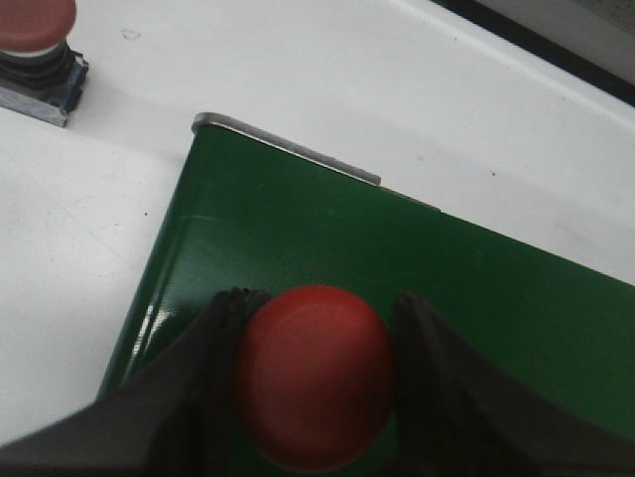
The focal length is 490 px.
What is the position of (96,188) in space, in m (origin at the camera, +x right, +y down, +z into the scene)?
(-0.108, -0.014, 0.238)

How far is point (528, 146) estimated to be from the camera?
0.339 m

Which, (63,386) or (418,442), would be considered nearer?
(418,442)

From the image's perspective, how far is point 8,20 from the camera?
0.170m

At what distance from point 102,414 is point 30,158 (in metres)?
0.200

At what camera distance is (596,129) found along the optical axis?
1.201 feet

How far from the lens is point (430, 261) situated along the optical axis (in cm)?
21.1

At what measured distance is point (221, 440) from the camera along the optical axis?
10.0 centimetres

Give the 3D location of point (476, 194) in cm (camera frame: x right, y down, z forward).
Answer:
(10.2, -1.4, 31.5)

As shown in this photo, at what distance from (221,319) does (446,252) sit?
135 mm

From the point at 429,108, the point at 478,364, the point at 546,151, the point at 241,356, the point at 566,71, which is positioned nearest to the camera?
the point at 478,364

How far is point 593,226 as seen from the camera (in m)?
0.343

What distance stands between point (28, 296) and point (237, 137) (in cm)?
12.0

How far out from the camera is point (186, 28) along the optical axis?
273 mm

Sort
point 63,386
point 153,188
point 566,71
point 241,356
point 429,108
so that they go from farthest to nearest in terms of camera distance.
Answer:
point 566,71 → point 429,108 → point 153,188 → point 63,386 → point 241,356

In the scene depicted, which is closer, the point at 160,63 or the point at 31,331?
the point at 31,331

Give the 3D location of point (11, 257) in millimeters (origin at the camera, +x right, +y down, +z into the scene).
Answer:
(-137, 18, 219)

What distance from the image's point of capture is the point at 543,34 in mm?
354

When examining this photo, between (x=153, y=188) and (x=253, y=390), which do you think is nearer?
(x=253, y=390)

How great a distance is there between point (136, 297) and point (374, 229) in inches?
3.81

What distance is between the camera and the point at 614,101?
14.96 inches

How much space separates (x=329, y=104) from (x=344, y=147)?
28 millimetres

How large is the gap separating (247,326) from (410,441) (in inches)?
1.71
